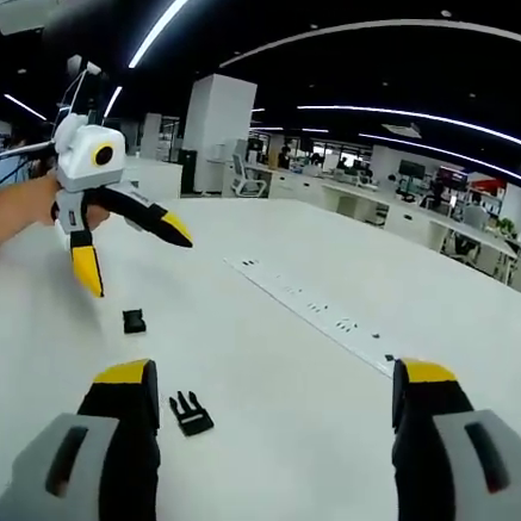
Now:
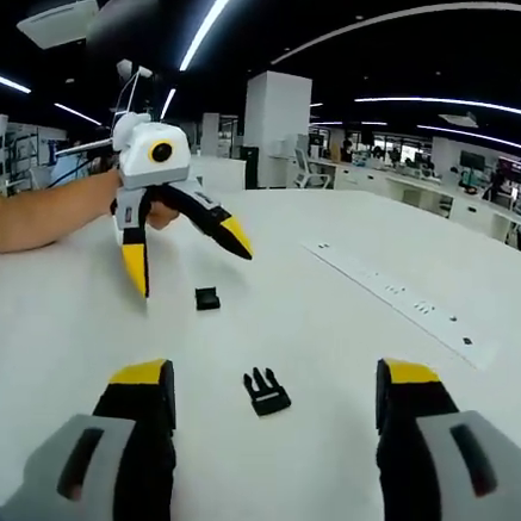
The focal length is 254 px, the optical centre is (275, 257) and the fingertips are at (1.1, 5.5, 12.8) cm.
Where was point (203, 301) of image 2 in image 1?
[130, 323]
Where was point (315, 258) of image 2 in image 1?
[239, 275]
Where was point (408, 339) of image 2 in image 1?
[330, 357]
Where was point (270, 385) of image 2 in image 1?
[194, 408]
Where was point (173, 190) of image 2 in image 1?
[110, 191]
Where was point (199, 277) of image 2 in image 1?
[128, 295]
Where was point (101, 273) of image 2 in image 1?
[44, 284]
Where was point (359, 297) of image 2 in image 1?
[281, 316]
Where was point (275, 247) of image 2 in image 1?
[203, 262]
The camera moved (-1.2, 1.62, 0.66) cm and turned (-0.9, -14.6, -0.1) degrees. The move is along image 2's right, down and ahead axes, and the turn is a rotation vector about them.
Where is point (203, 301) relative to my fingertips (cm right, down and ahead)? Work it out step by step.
Same point in image 1: (130, 323)
Lens distortion: too large to triangulate
Depth by eye ≈ 20.8 cm
Right of the camera ≈ -6.1 cm
Down from the camera ≈ 3.7 cm
From the fingertips = (right, down, depth) - fingertips = (-6.1, 3.7, 20.8) - (1.1, 5.5, 12.8) = (-7.2, -1.8, 8.0) cm
Is that point where the fingertips would close? no
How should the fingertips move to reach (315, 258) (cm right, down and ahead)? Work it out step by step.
Same point in image 1: (239, 275)
Lens distortion: small
Without the rotation = (239, 275) rotated by (0.9, 14.6, 0.1) degrees = (304, 271)
Disparity in y = 271 - 258 = 13 px
Pixels from centre = 271 - 257 = 14 px
Depth = (focal length * move down - pixels from centre * move ahead) / disparity = (254 * 1.62 - 14 * 0.66) / 13 = (411.48 - 9.24) / 13 = 402.24 / 13 = 30.9 cm
Right of the camera = (x - centre x) * depth / focal length = (315 - 275) * 30.9 / 254 = 4.9 cm
Down from the camera = (y - centre y) * depth / focal length = (258 - 257) * 30.9 / 254 = 0.1 cm
From the fingertips = (right, down, depth) - fingertips = (4.9, 0.1, 30.9) - (1.1, 5.5, 12.8) = (3.8, -5.4, 18.1) cm
Is that point where the fingertips would close? no
